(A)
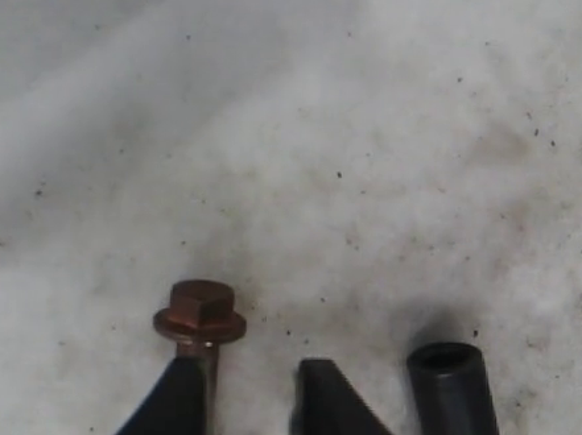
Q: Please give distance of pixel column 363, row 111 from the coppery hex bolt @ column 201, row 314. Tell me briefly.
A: ~6.2cm
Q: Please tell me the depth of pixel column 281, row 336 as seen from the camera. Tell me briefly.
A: Somewhere near 15.7cm.
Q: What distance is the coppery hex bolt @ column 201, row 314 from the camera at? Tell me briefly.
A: The coppery hex bolt @ column 201, row 314 sits about 13.5cm away.
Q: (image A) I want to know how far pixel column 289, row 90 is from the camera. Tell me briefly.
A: About 15.0cm from the camera.
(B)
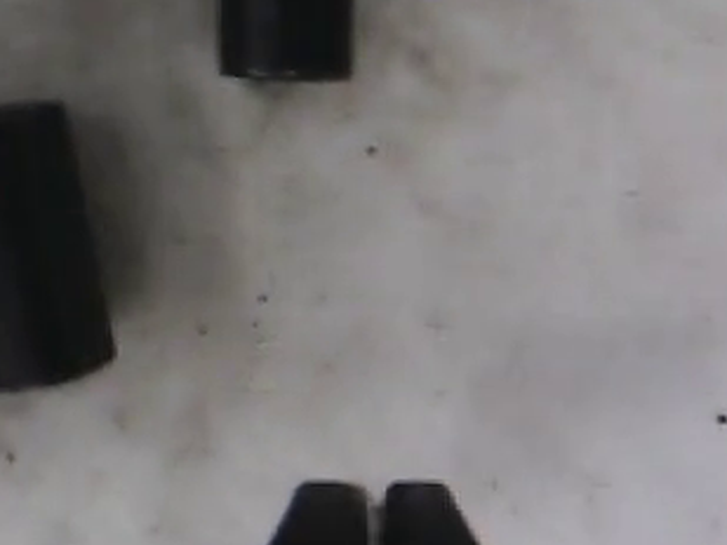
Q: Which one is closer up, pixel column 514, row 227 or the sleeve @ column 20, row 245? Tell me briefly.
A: Going with the sleeve @ column 20, row 245.
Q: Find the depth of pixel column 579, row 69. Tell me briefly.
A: Looks like 16.9cm.
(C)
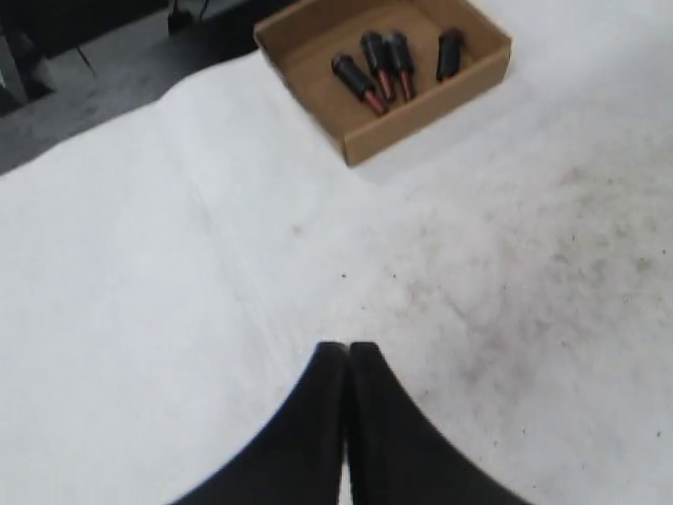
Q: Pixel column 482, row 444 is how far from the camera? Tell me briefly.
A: 31.1cm or so.
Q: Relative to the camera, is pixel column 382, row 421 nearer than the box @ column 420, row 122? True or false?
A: True
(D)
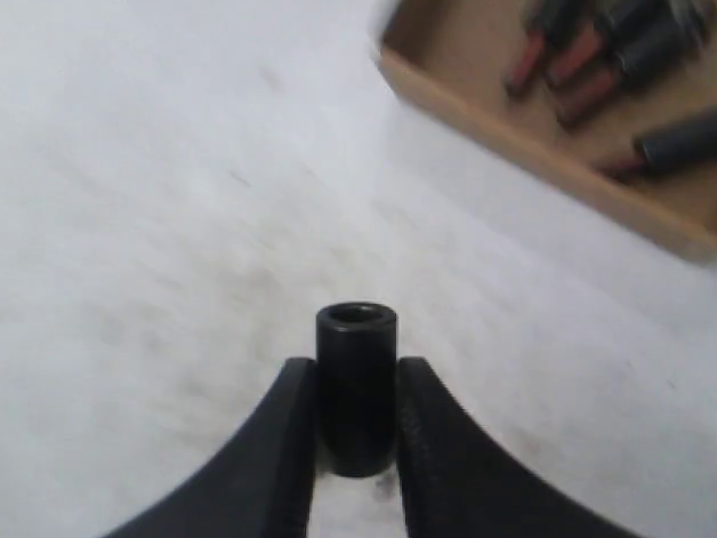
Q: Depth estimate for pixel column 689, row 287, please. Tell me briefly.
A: Estimated at 26.4cm.
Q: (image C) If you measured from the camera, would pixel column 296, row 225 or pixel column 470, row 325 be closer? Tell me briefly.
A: pixel column 470, row 325
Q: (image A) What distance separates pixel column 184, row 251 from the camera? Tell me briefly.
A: I'd estimate 14.8cm.
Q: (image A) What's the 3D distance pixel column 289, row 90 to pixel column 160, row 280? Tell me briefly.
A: Roughly 5.3cm in a straight line.
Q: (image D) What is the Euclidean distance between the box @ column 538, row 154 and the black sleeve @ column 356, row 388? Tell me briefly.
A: About 20.1cm apart.
